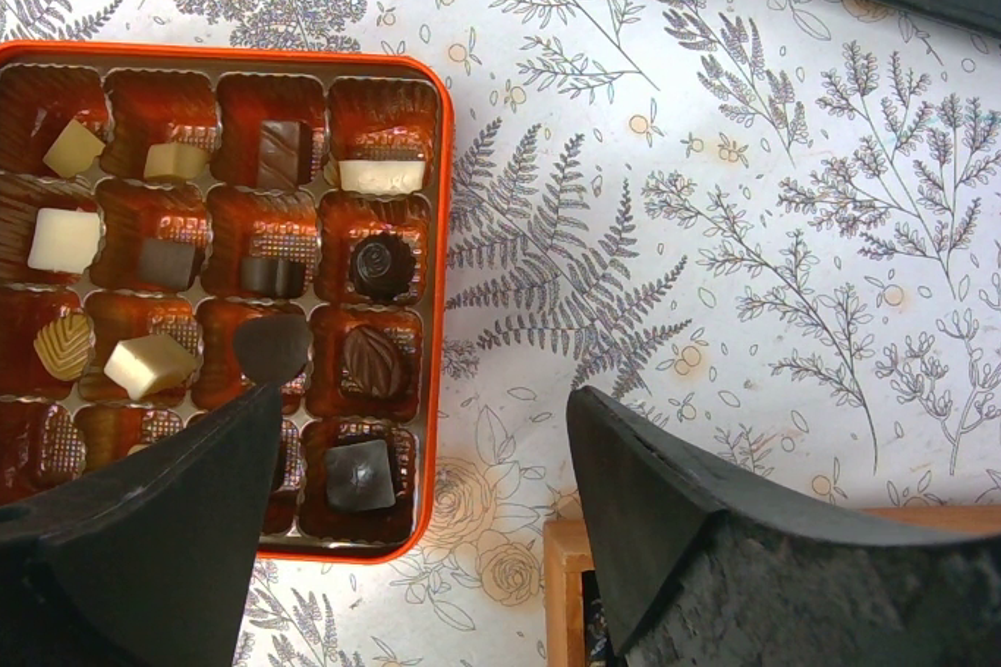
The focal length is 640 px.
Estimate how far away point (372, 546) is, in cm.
22.7
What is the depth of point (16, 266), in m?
0.26
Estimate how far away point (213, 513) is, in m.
0.10
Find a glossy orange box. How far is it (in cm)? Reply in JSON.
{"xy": [25, 428], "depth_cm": 25.7}
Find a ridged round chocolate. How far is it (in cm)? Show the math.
Pixel: (371, 352)
Edges: (356, 327), (390, 396)
Span in pixels = sqrt((390 - 356)^2 + (396 - 327)^2) = 77 px
True span ≈ 3.2 cm
Depth = focal length * true span / span in pixels = 640 * 3.2 / 77 = 26.6 cm
